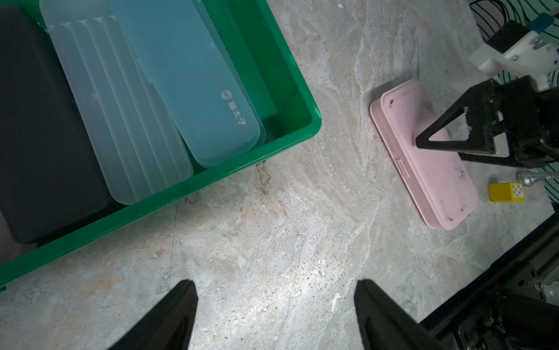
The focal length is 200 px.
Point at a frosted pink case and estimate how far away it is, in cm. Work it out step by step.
Pixel: (433, 173)
Edge pixels: (390, 89), (459, 222)
Span in pixels = sqrt((459 - 390)^2 + (222 - 89)^2) = 150 px
Actual span: about 21.3 cm
Distance = focal length * actual span / span in pixels = 200 * 21.3 / 150 = 28.4 cm
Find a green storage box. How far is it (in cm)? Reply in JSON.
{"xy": [243, 19], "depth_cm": 24.8}
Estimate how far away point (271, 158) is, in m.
0.253
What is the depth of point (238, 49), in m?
0.261
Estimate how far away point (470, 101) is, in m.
0.218
